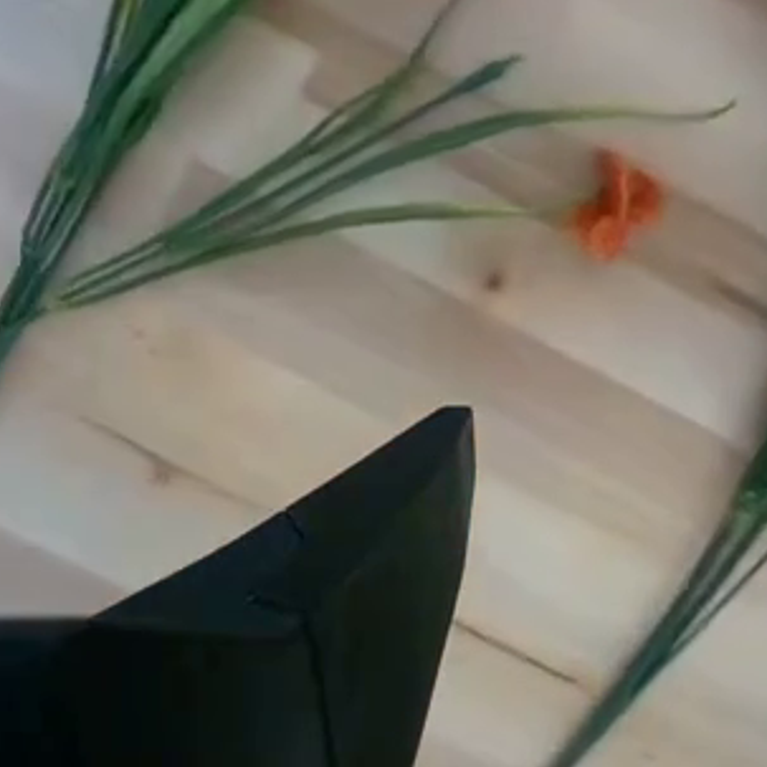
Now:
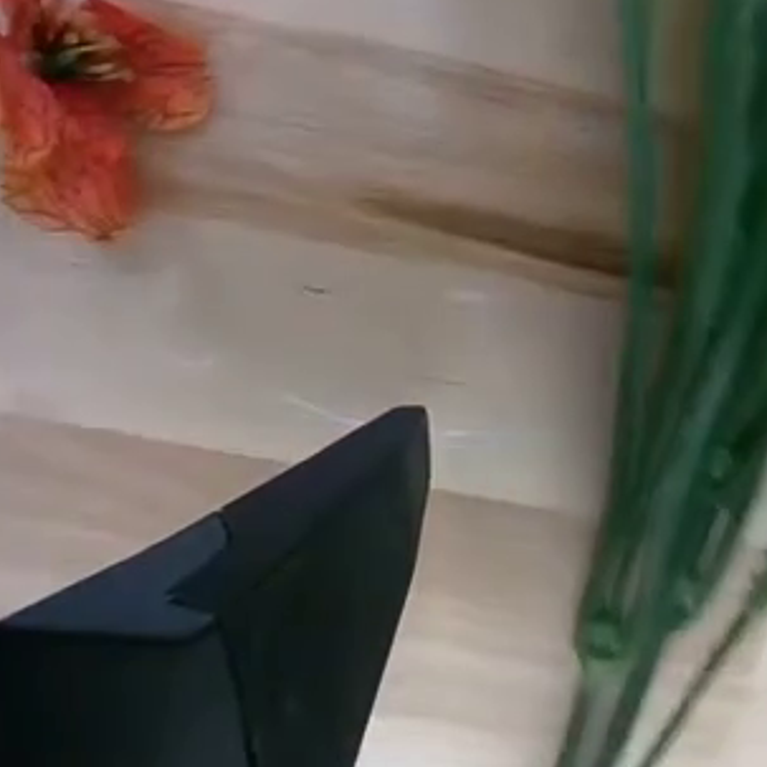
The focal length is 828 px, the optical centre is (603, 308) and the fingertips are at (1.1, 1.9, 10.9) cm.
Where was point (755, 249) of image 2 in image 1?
out of view
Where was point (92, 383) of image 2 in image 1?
[553, 323]
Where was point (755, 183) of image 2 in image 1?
out of view
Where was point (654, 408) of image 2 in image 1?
out of view
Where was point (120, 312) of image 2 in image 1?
[579, 295]
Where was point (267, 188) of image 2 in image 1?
[665, 260]
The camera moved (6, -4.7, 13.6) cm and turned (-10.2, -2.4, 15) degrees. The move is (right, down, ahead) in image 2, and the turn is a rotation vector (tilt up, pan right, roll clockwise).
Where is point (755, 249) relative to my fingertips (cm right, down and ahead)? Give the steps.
Same point in image 1: out of view, so can't triangulate
Depth ≈ 10.5 cm
Right of the camera = (x - centre x) · depth / focal length = (755 - 603) · 10.5 / 828 = 1.9 cm
Down from the camera = (y - centre y) · depth / focal length = (249 - 308) · 10.5 / 828 = -0.7 cm
From the fingertips = (right, down, depth) - fingertips = (1.9, -0.7, 10.5) - (1.1, 1.9, 10.9) = (0.8, -2.6, -0.4) cm
Between the fingers? no
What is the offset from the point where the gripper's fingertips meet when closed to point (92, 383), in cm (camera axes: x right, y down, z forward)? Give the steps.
Same point in image 1: (553, 323)
Lens distortion: small
Corrected for the turn = (553, 323) rotated by (10.2, 2.4, -15) degrees = (573, 184)
Disparity in x = 573 - 92 = 481 px
Pixels from centre = 573 - 603 = -30 px
Depth = (focal length · move right - pixels from centre · move ahead) / disparity = (828 · 6 - (-30) · 13.6) / 481 = (4968 - (-408)) / 481 = 5376 / 481 = 11.2 cm
Right of the camera = (x - centre x) · depth / focal length = (92 - 603) · 11.2 / 828 = -6.9 cm
Down from the camera = (y - centre y) · depth / focal length = (383 - 308) · 11.2 / 828 = 1.0 cm
From the fingertips = (right, down, depth) - fingertips = (-6.9, 1.0, 11.2) - (1.1, 1.9, 10.9) = (-8.0, -0.9, 0.3) cm
Between the fingers? no
